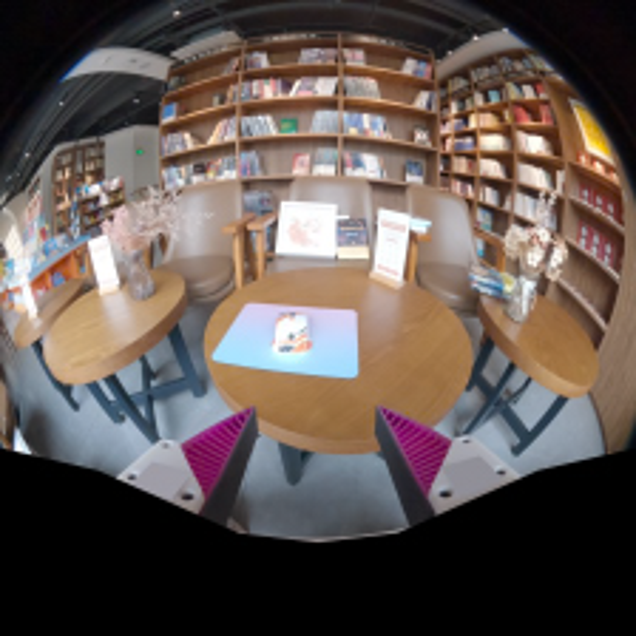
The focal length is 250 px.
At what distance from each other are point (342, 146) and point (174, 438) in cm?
218.9

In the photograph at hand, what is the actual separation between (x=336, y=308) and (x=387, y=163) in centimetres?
200.5

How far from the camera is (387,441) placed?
12.0 centimetres

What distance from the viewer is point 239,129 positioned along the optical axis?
155.6 cm

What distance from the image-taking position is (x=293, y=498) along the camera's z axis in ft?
2.05

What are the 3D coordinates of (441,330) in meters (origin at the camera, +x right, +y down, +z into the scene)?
(0.278, 0.031, 0.513)

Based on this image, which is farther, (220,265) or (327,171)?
(327,171)

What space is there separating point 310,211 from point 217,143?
4.356ft

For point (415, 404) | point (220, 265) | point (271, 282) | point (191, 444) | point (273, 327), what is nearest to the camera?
point (191, 444)

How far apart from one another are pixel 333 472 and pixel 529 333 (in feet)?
2.45

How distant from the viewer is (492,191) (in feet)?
6.79

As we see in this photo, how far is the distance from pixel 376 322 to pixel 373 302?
93 mm

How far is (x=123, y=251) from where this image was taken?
50.4 cm

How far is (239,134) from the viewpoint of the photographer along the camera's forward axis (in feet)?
5.26

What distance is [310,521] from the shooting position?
556 millimetres

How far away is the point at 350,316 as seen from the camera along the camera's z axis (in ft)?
1.81

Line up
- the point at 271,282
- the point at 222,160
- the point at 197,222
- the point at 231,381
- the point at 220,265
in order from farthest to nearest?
the point at 222,160, the point at 197,222, the point at 220,265, the point at 271,282, the point at 231,381

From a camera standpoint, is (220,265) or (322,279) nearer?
(322,279)

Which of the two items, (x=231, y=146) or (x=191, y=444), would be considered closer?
(x=191, y=444)

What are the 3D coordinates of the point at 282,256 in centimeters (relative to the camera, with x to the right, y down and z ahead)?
(-17.1, -28.8, 116.2)

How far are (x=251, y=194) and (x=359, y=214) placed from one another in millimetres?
1201

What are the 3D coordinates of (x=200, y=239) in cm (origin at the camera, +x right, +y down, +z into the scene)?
(-64.3, -42.0, 120.1)

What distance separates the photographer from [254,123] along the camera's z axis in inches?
59.83
